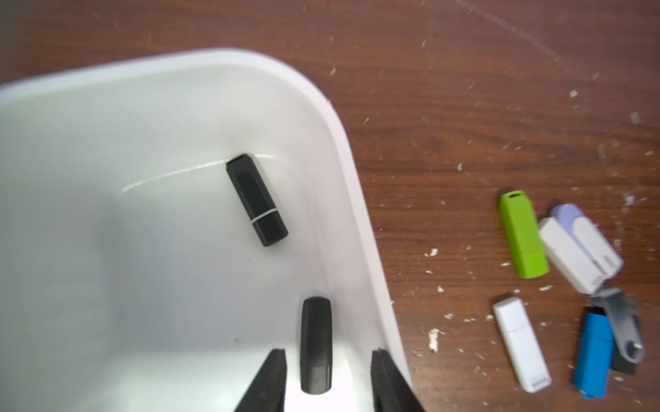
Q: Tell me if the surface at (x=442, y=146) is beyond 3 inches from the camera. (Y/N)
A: Y.
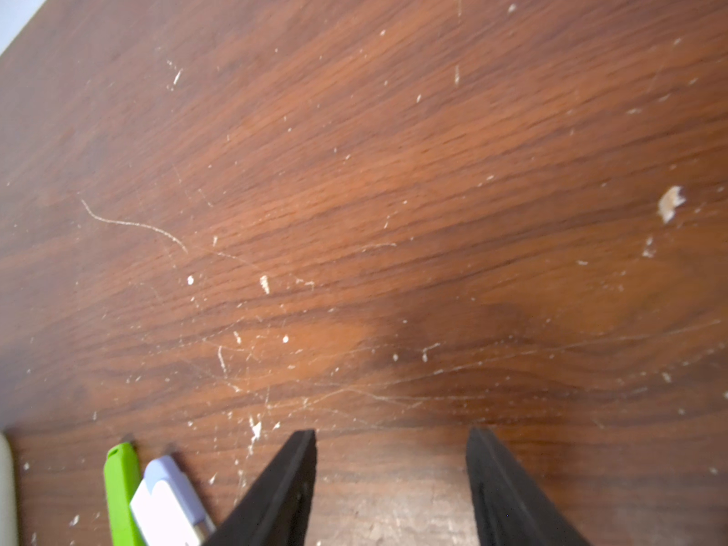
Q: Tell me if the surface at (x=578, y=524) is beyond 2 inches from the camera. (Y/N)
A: Y.
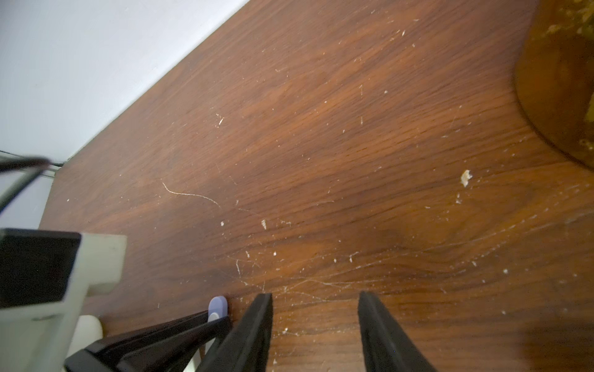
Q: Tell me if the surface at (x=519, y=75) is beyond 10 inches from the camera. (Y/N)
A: N.
